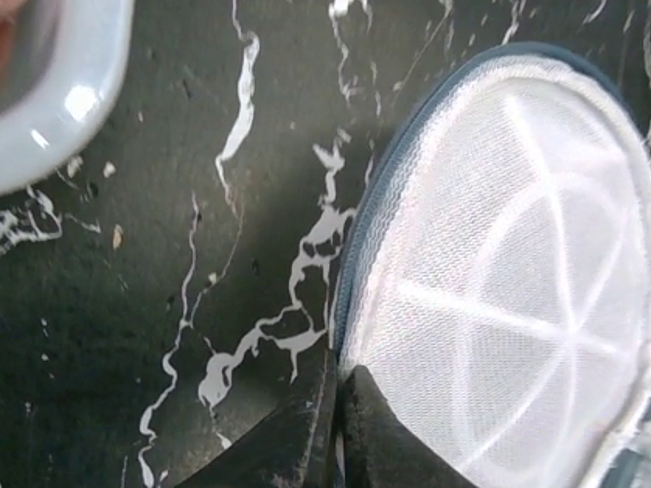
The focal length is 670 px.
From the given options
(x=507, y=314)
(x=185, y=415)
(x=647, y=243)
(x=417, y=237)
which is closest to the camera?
(x=417, y=237)

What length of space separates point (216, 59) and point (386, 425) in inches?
7.35

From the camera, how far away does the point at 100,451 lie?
240 mm

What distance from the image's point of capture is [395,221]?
147 millimetres

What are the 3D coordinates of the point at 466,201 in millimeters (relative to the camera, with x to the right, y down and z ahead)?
(34, -10, 161)

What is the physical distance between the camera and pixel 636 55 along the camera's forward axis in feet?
0.985

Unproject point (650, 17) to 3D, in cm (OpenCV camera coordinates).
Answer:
(14.6, -10.1, 30.3)

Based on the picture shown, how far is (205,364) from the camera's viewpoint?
250 millimetres

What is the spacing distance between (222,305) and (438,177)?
12.2cm

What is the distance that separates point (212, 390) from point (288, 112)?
109mm

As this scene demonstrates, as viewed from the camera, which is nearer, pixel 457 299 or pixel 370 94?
pixel 457 299

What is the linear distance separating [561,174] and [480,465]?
0.082 meters

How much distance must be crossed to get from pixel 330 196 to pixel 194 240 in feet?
0.178

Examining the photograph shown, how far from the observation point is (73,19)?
0.474ft

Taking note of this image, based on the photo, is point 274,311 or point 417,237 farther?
point 274,311

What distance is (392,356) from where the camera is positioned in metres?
0.150

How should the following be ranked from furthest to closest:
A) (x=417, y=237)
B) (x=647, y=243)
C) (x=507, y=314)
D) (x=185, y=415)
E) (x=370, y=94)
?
(x=370, y=94), (x=185, y=415), (x=647, y=243), (x=507, y=314), (x=417, y=237)

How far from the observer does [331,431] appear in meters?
0.108

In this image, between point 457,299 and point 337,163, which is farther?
point 337,163

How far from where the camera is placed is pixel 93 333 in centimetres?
24.1

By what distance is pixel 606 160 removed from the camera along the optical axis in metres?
0.195

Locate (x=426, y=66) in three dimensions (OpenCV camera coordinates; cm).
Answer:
(4.1, -7.1, 27.6)

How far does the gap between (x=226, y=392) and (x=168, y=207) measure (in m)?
0.072
